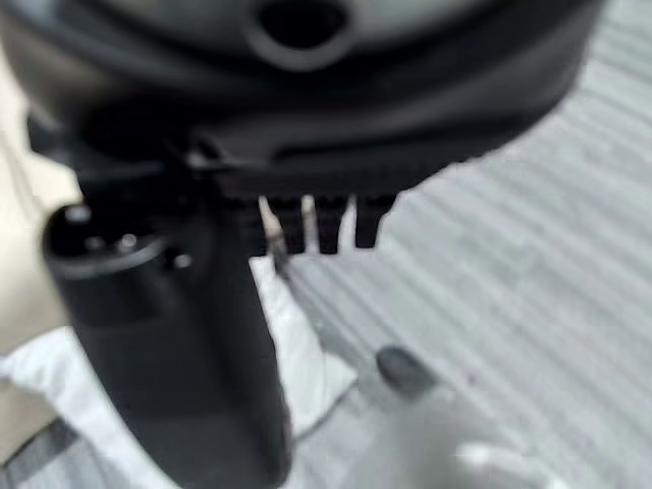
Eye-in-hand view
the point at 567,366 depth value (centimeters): 52
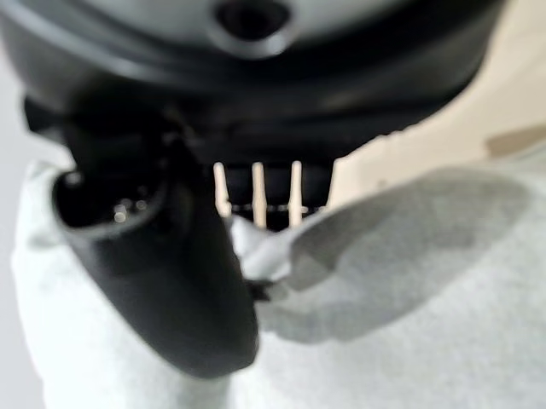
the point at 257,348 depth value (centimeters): 8
